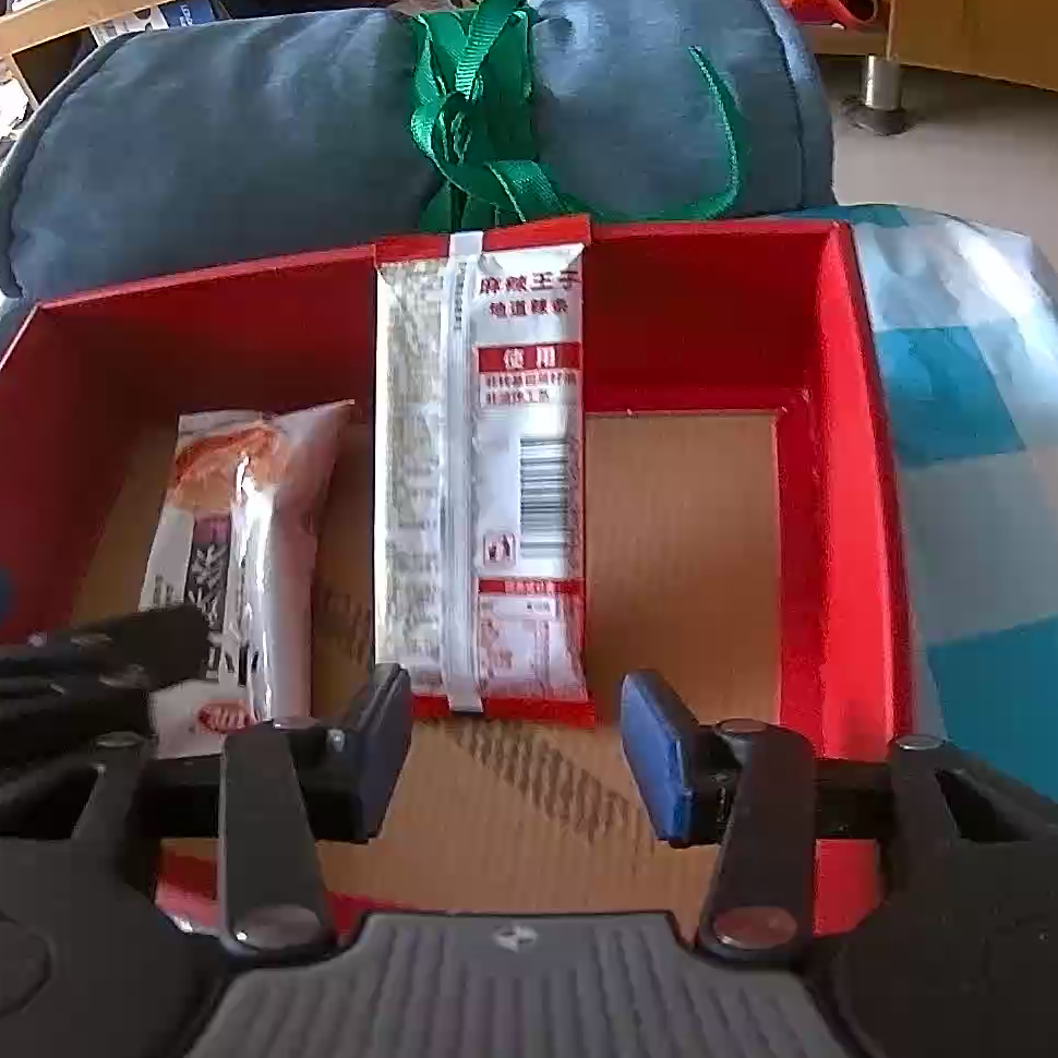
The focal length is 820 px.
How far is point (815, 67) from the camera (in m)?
0.272
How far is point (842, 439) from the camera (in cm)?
18.5
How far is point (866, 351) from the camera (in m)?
0.168
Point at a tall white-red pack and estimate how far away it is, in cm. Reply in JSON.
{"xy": [480, 421], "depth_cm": 20.7}
